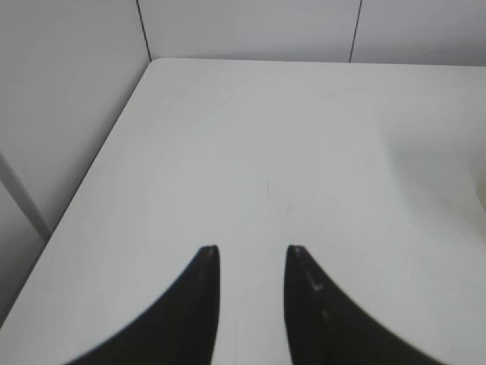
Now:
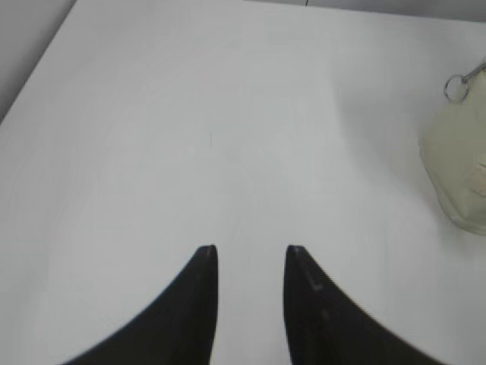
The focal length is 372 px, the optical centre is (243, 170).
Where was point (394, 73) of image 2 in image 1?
[443, 121]
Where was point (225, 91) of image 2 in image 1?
[279, 143]
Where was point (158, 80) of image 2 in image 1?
[218, 136]
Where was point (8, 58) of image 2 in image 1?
[92, 123]
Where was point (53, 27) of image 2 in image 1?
[127, 97]
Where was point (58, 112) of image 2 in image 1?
[132, 167]
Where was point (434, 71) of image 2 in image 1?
out of view
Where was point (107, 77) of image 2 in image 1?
[174, 136]
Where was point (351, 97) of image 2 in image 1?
[402, 144]
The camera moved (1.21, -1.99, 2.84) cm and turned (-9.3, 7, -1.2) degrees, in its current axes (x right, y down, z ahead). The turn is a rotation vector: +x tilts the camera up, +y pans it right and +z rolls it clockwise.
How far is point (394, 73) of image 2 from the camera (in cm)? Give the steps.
Match in image 1: (443, 121)
Lens distortion: small
With the camera's turn undone = (443, 121) rotated by (9.3, -7, 1.2) degrees = (395, 66)
Disparity in y = 66 - 73 = -7 px, too small to triangulate
Depth by eye ≈ 54.7 cm
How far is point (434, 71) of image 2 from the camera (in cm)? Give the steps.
Match in image 1: out of view, so can't triangulate
Depth by eye ≈ 55.9 cm
